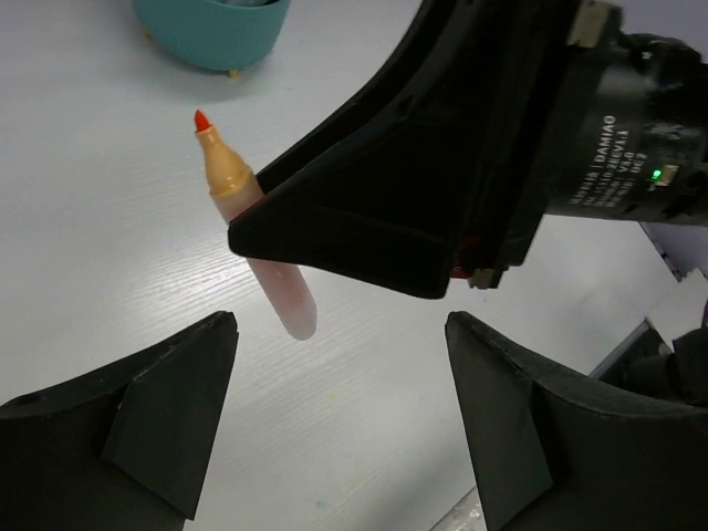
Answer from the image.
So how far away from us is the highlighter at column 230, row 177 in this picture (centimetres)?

14.8 centimetres

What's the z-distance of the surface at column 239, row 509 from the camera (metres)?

0.317 metres

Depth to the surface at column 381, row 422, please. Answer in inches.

15.2 inches

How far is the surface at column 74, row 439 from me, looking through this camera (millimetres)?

67 millimetres

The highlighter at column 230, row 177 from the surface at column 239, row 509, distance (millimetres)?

271 millimetres

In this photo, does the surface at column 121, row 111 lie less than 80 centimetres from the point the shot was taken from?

Yes

